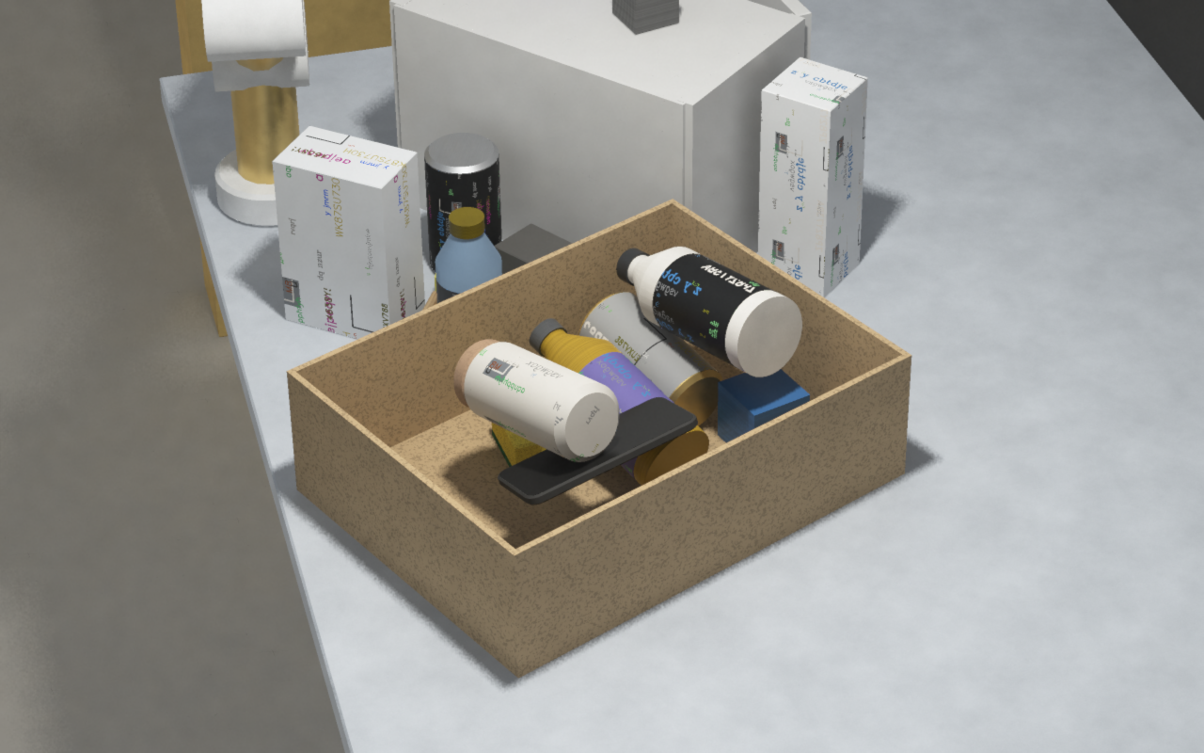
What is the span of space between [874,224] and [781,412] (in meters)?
0.38

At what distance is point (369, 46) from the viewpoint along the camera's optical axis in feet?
13.56

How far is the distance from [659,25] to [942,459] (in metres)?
0.47

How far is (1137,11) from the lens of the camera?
310.5cm

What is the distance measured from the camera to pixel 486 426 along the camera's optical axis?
259.3cm

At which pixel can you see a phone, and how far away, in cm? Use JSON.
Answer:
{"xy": [624, 447], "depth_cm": 239.3}

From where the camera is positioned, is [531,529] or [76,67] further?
[76,67]

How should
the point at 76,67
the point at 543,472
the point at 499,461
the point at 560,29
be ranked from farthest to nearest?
the point at 76,67
the point at 560,29
the point at 499,461
the point at 543,472

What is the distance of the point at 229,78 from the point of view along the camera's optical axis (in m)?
2.77

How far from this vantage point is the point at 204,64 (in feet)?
13.41

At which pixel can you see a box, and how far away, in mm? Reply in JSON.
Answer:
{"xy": [812, 172], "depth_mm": 2678}

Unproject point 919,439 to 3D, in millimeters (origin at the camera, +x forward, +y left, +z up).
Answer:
(2578, -265, -52)

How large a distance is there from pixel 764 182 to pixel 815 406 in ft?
1.16

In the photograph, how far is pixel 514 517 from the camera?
2494 mm

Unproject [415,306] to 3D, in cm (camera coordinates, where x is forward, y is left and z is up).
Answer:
(271.5, 16.4, 6.2)

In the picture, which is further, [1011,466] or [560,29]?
[560,29]

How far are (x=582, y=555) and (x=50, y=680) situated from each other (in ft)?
5.25

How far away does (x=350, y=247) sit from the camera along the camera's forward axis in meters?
2.65

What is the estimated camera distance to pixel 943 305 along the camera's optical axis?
2.74 meters
